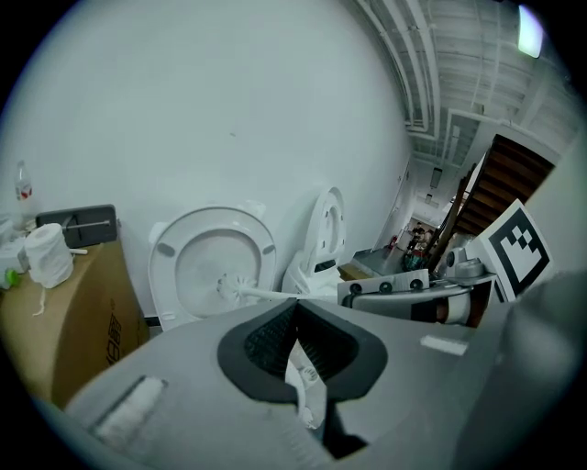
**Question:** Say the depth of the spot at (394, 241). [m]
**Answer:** Approx. 3.918 m.

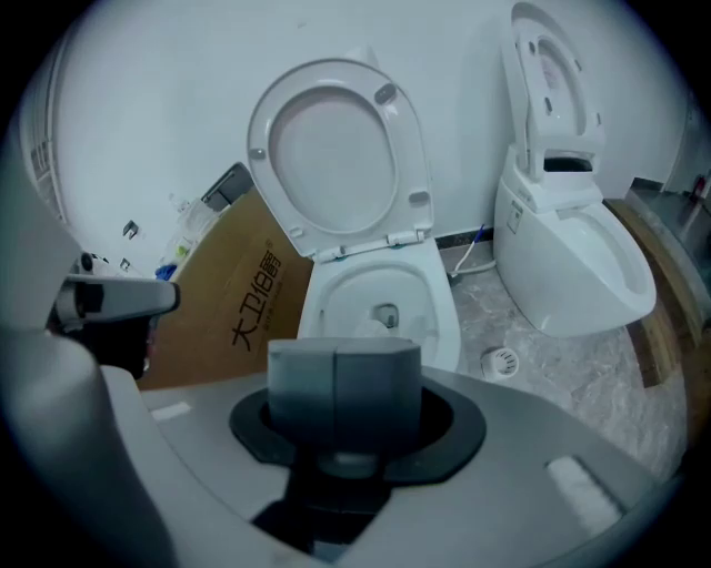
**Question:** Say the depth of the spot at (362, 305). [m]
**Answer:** Approx. 0.533 m.

